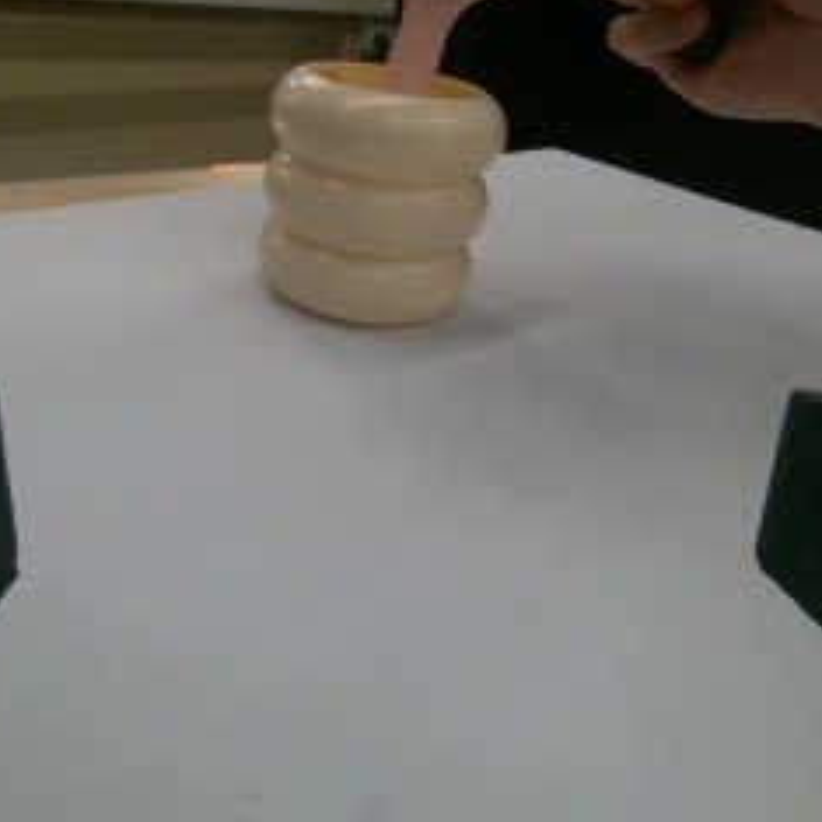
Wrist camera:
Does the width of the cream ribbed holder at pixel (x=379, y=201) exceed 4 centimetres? Yes
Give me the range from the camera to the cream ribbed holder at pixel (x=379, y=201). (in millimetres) 313 millimetres, roughly.
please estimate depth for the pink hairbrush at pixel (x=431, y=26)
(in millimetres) 322 millimetres from the camera.
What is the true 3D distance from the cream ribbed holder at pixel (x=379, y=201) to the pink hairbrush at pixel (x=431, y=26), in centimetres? Just about 8 centimetres.
